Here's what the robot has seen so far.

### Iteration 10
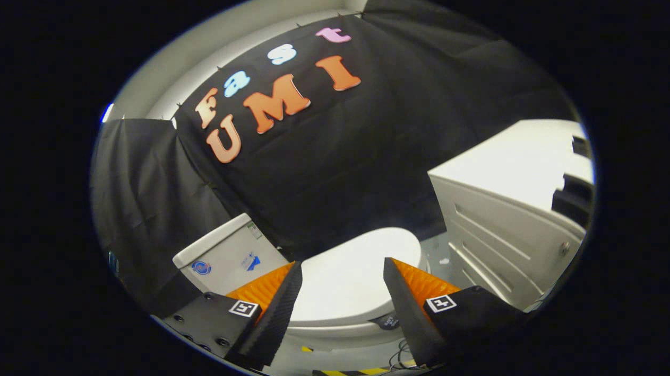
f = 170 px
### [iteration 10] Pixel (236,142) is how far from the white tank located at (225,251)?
Roughly 1000 mm.


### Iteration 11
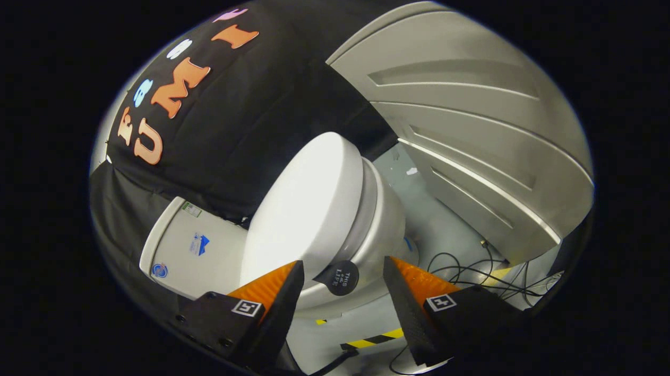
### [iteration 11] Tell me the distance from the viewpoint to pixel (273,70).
Roughly 452 mm.


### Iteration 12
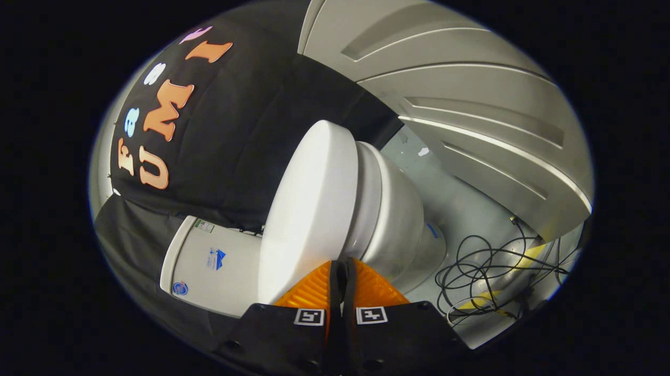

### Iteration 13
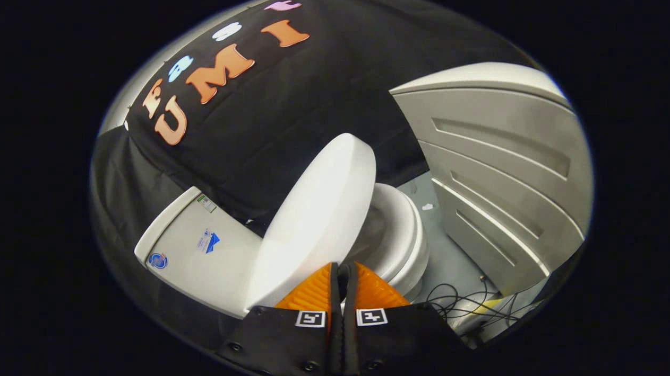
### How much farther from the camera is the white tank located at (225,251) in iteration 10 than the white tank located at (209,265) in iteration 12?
71 mm.

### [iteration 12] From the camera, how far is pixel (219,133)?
Roughly 691 mm.

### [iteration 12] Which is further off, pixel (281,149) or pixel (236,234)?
Pixel (281,149).

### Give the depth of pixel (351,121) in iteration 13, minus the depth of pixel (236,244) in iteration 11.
374 mm.

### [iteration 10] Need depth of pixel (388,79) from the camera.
Roughly 825 mm.

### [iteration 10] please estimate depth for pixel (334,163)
Roughly 1048 mm.

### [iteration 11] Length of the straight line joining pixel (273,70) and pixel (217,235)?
Roughly 727 mm.

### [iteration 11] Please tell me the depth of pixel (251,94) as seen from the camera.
Roughly 490 mm.

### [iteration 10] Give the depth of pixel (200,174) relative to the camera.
Roughly 1177 mm.

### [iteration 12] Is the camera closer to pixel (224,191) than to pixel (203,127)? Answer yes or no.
No.

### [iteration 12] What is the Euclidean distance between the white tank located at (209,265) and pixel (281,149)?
Roughly 702 mm.

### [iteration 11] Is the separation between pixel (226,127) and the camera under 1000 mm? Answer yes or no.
Yes.

